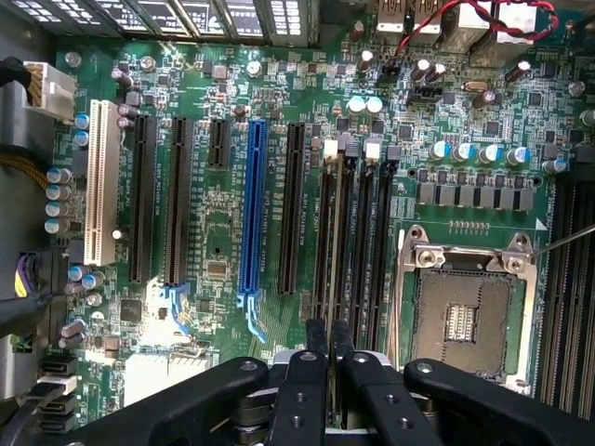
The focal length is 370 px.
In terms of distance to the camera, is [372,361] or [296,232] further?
[296,232]

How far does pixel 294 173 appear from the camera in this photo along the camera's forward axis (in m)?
0.188

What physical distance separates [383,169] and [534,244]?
9.2 centimetres

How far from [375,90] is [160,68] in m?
0.116

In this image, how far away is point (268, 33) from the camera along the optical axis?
0.596ft

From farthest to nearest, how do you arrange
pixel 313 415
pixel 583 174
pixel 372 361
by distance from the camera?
pixel 583 174 → pixel 372 361 → pixel 313 415

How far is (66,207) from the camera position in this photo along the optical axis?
0.198 m

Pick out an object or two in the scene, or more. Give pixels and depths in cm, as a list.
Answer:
- motherboard (224, 232): 19.9 cm

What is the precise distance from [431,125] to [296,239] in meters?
0.093

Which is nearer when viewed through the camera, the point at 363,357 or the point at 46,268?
the point at 363,357

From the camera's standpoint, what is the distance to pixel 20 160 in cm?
18.3

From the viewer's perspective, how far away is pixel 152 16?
183mm

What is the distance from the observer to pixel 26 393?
0.197m

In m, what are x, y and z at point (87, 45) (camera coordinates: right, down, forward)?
(-0.113, -0.099, 0.195)

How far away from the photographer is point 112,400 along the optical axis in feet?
0.672

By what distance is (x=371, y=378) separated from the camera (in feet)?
0.316

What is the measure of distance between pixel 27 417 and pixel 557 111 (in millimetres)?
312

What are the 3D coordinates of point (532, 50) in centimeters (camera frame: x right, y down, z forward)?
(12.3, -9.3, 18.9)
